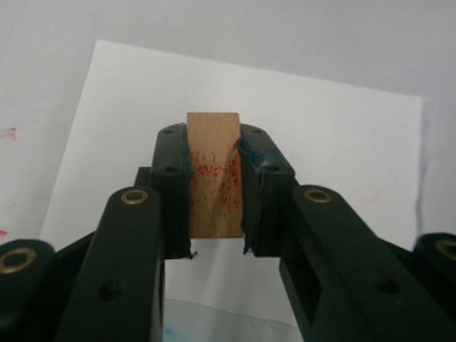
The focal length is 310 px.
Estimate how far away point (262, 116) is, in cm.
13.3
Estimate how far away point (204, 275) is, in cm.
12.0
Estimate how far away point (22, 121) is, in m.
0.136
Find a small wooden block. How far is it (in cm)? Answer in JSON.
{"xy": [213, 127], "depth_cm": 10.0}
